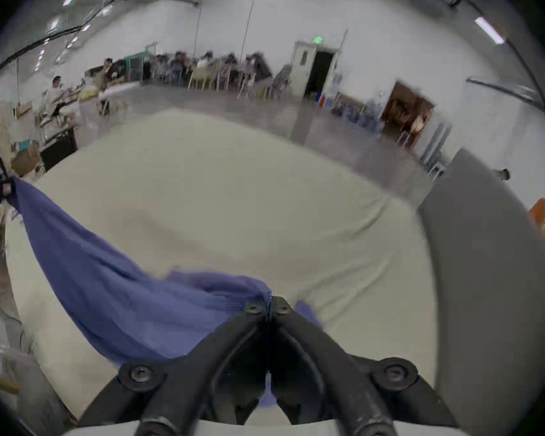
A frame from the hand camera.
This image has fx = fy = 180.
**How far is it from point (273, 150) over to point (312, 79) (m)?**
6.28 m

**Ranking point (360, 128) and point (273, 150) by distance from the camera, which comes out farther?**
point (360, 128)

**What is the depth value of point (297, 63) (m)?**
4.72 m

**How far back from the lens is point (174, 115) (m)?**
1.11 m

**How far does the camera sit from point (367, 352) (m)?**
0.35 m

